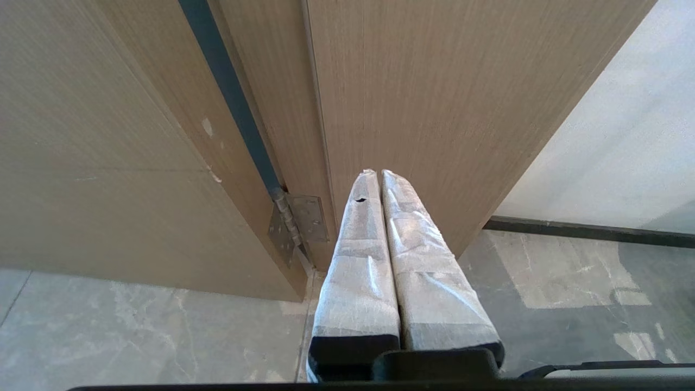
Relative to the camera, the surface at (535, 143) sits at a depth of 286 millimetres.
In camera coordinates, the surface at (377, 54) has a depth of 229 millimetres.
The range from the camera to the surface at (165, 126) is 232 millimetres.
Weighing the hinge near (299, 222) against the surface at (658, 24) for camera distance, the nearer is the surface at (658, 24).
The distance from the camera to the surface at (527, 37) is 205 millimetres.
